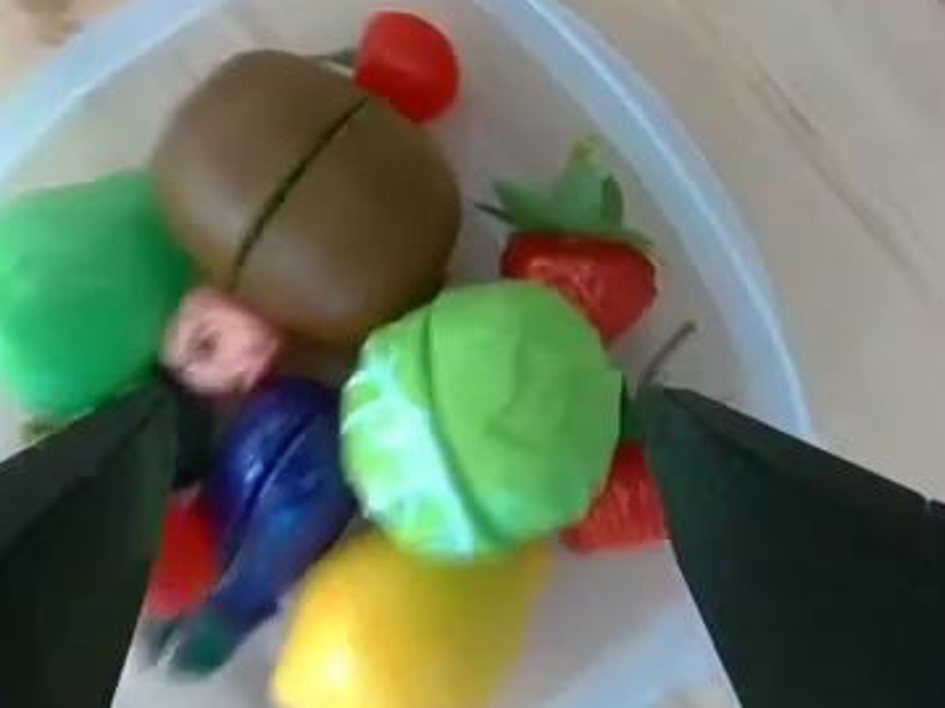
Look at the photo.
required vertical end effector shift to the red tomato located at [409, 64], wrist frame = 3.8cm up
gripper lateral delta to the green toy cabbage located at [485, 385] = 1.2cm to the right
TCP to the red tomato located at [409, 64] along tool axis = 8.8cm
